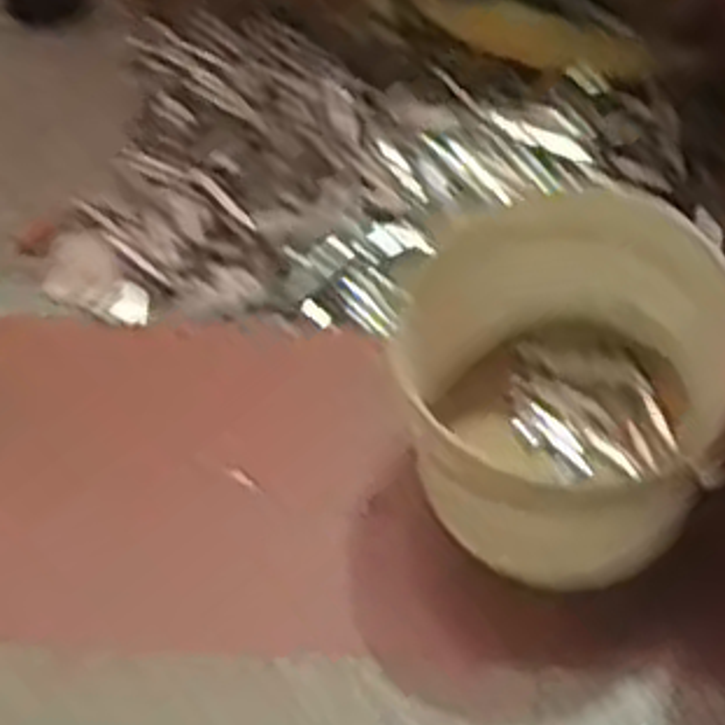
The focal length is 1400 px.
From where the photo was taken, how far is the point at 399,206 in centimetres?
123.5

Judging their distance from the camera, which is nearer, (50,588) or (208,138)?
(50,588)

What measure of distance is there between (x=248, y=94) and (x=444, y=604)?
60.5 cm

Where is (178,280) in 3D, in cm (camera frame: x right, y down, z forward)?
(-16.3, -7.2, 126.8)

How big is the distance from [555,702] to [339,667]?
0.15m

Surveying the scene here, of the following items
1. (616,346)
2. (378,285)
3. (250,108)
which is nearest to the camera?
(616,346)

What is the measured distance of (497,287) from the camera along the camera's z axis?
98.6 cm

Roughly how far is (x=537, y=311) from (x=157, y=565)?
0.33m

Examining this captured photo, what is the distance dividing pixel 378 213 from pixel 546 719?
1.647 feet

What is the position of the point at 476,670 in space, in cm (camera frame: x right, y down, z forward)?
(8.2, 22.2, 99.3)

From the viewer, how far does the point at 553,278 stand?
0.97m

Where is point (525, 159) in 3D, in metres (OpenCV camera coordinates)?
(0.143, -0.177, 1.235)

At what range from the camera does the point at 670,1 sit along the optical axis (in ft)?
4.00

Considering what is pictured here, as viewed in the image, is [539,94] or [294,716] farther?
[539,94]

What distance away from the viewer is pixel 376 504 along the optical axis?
3.297ft

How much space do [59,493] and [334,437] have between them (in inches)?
8.36

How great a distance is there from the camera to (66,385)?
111.8cm

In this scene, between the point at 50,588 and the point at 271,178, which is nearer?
the point at 50,588

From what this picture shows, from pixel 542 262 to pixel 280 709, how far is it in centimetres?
35.5

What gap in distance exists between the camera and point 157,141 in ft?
4.42

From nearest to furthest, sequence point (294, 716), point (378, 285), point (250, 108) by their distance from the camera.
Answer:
point (294, 716) → point (378, 285) → point (250, 108)

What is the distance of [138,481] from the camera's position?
1.04 m

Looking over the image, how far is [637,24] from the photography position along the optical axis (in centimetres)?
124.4
